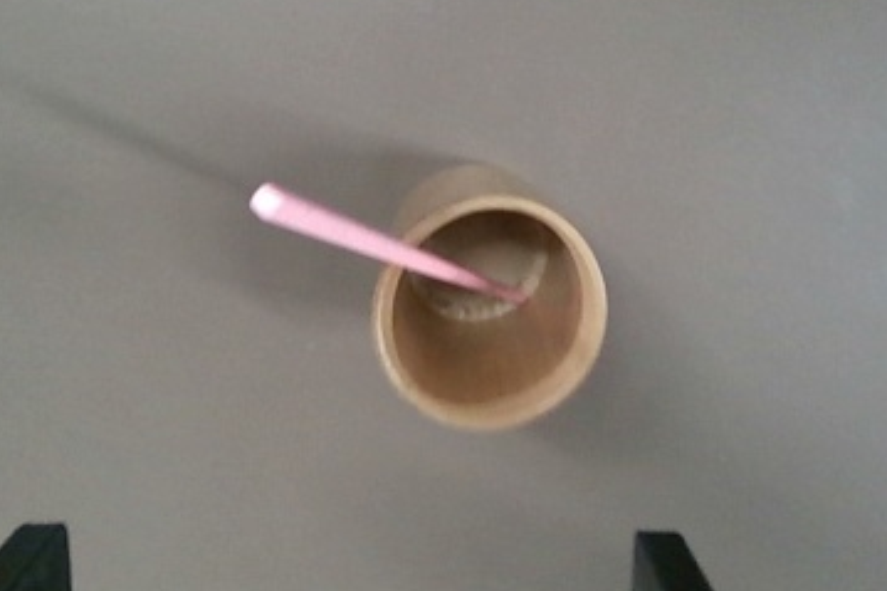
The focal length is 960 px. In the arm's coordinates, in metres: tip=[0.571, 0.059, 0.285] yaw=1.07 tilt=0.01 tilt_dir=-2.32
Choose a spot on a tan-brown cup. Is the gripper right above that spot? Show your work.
Tan-brown cup: pixel (480, 362)
Going straight down, the gripper lands at: (393, 322)
Gap right in the image: about 0.032 m
Gap up in the image: about -0.030 m
Image right, in the arm's axes = (cos(yaw), sin(yaw)) = (cos(1.07), sin(1.07)) = (0.480, 0.877)
Image up, in the arm's axes = (-sin(yaw), cos(yaw)) = (-0.877, 0.480)
Move = gap right * image right + gap up * image up = 0.032 * (0.480, 0.877) + (-0.030) * (-0.877, 0.480) = (0.042, 0.014) m
Goal = tip + move = (0.571, 0.059) + (0.042, 0.014) = (0.613, 0.073) m
Length of the move = sqrt(0.042^2 + 0.014^2) = 0.044 m
Lined up (within 0.02 m)? 0.044 >= 0.02, so no
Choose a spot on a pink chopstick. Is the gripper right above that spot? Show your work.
Pink chopstick: pixel (277, 206)
Going straight down, the gripper lands at: (393, 322)
Gap right in the image: about -0.026 m
Gap up in the image: about 0.050 m
Image right, in the arm's axes = (cos(yaw), sin(yaw)) = (cos(1.07), sin(1.07)) = (0.480, 0.877)
Image up, in the arm's axes = (-sin(yaw), cos(yaw)) = (-0.877, 0.480)
Move = gap right * image right + gap up * image up = -0.026 * (0.480, 0.877) + 0.050 * (-0.877, 0.480) = (-0.056, 0.001) m
Goal = tip + move = (0.571, 0.059) + (-0.056, 0.001) = (0.515, 0.060) m
Length of the move = sqrt((-0.056)^2 + 0.001^2) = 0.056 m
Lined up (within 0.02 m)? 0.056 >= 0.02, so no
